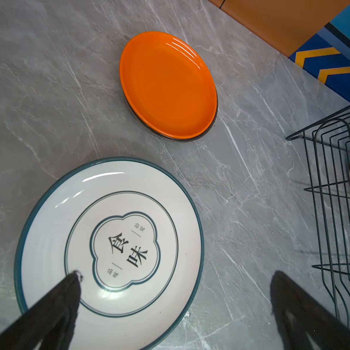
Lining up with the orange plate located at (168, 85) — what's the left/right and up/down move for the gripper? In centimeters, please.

0.8 centimeters to the left and 6.4 centimeters up in the gripper's own frame.

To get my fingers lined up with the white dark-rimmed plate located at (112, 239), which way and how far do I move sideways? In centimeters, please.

Estimate: 6.5 centimeters to the left.

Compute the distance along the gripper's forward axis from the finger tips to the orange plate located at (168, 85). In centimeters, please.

The orange plate located at (168, 85) is 25.7 centimeters ahead.

